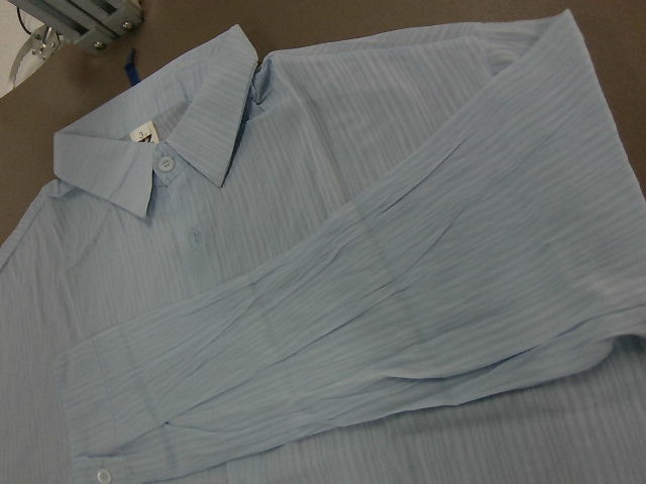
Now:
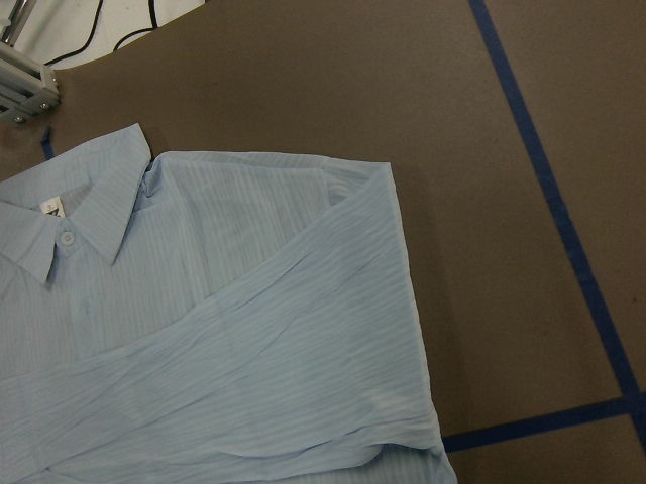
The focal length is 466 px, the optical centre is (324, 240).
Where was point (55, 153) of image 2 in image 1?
[141, 77]
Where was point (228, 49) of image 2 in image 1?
out of view
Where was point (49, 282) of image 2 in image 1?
[149, 216]
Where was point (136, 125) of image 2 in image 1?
[236, 27]
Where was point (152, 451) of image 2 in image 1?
[296, 387]
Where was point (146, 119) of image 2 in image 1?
[247, 21]
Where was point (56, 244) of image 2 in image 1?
[153, 172]
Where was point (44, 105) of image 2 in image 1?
[127, 24]
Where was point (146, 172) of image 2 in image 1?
[256, 74]
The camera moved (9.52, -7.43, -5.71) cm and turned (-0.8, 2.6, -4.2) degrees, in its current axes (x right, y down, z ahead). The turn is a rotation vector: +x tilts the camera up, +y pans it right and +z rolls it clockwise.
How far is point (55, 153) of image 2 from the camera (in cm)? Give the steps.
Same point in image 1: (141, 77)
Lens distortion: small
Without the rotation = (141, 77) rotated by (0.8, -2.6, 4.2) degrees = (128, 52)
Parallax in y = 52 − 153 = -101 px
Pixels from centre = 52 − 240 = -188 px
Depth = (focal length × move down − pixels from centre × move ahead) ÷ parallax = (466 × (-7.43) − (-188) × (-5.71)) ÷ (-101) = (-3462.38 − 1073.48) ÷ (-101) = -4535.86 ÷ (-101) = 44.9 cm
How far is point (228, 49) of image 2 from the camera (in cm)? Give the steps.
Same point in image 1: out of view, so can't triangulate
Estimated depth ≈ 40.8 cm
